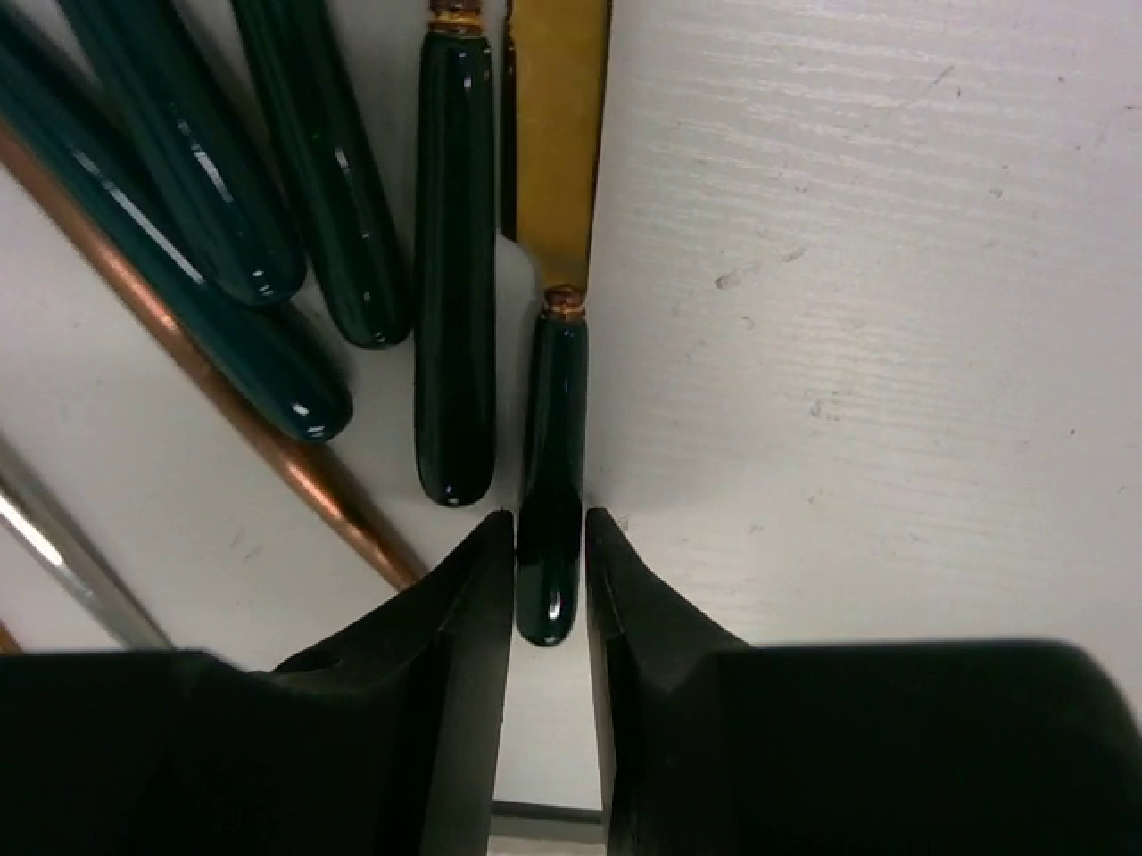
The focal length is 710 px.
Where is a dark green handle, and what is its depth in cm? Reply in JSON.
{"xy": [304, 84], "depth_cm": 10.0}
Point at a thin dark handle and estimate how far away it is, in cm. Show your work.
Position in the image: (548, 539)
Endpoints: (524, 478), (583, 481)
Apparent span = sqrt((583 - 524)^2 + (481 - 478)^2) = 59 px
Actual span: about 1.2 cm
Distance = focal length * actual span / apparent span = 710 * 1.2 / 59 = 14.4 cm
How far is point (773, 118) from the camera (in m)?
0.109
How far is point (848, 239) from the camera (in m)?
0.119
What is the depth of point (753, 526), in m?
0.156
